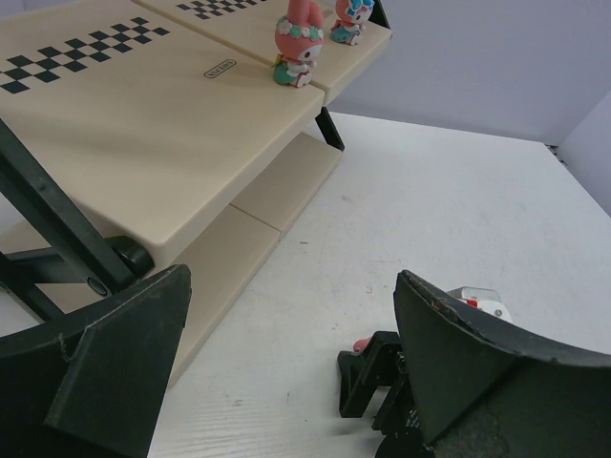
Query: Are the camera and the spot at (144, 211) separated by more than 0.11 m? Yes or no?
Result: Yes
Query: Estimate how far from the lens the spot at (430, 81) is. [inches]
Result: Maybe 31.4 in.
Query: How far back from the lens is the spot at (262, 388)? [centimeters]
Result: I'd say 38.6 cm.
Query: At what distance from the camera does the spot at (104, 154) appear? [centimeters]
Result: 23.0 cm.
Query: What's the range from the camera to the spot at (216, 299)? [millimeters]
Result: Close to 409 mm.
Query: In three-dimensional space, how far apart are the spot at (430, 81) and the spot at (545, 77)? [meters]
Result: They're about 0.272 m apart.
